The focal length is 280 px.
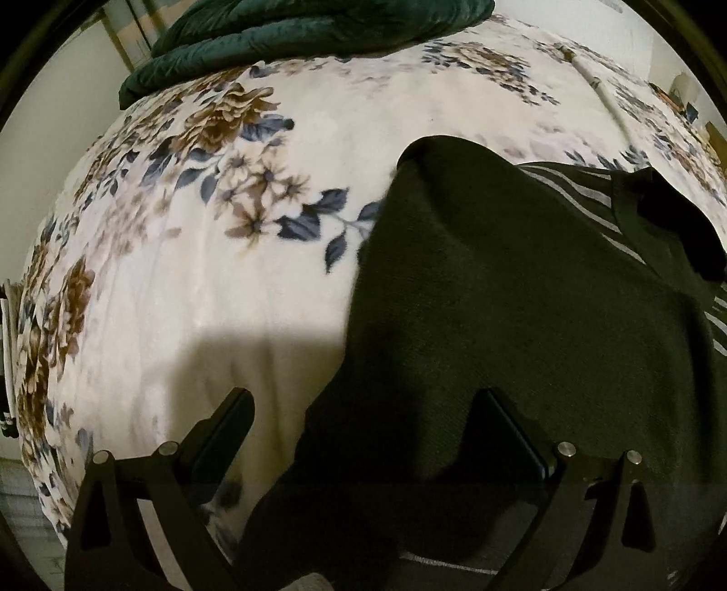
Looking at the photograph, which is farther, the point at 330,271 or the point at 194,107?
the point at 194,107

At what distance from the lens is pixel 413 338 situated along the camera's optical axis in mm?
114

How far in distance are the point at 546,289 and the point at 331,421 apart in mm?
114

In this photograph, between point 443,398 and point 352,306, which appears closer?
point 443,398

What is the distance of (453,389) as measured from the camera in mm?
103

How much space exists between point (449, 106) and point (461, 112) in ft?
0.045

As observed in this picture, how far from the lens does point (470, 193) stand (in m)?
0.133

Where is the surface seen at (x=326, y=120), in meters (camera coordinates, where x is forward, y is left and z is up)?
(0.198, 0.034, 0.162)

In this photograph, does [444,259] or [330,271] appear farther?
[330,271]

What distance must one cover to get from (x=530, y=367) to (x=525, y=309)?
0.025 meters

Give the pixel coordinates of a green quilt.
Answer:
[295,32]

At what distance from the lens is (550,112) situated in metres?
0.189

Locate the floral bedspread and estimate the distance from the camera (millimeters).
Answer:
[204,273], 154 millimeters

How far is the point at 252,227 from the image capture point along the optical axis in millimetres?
162

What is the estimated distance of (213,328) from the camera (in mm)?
140

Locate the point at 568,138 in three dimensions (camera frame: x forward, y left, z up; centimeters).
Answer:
(17.3, -19.1, 16.1)

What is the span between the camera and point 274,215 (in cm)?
16.3

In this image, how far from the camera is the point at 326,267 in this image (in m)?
0.147

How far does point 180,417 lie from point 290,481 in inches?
2.96
